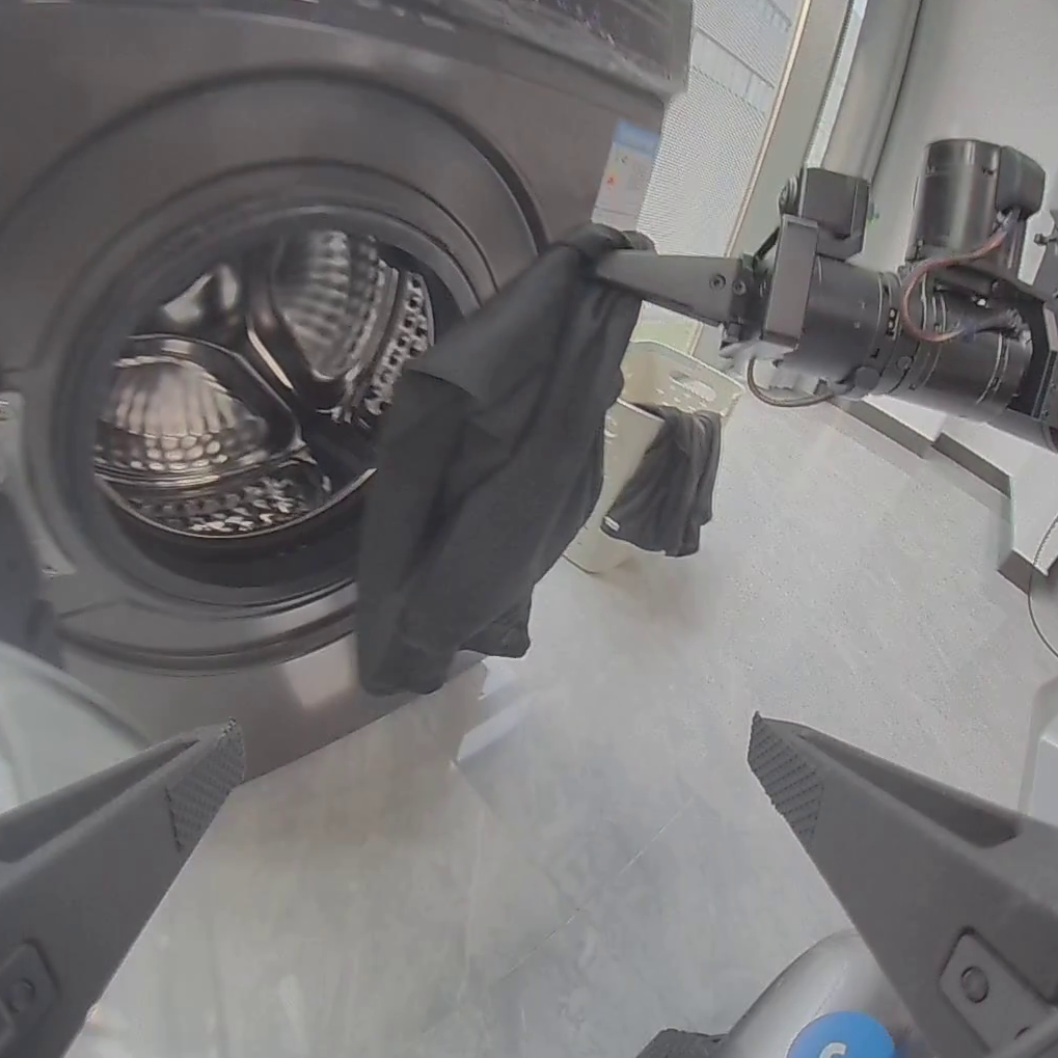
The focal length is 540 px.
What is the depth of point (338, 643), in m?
0.510
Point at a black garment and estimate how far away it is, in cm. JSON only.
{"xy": [661, 511], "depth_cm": 84.9}
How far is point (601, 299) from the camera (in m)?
0.246
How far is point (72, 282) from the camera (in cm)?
21.9
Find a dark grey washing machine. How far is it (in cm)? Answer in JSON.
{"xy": [163, 96], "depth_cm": 19.5}
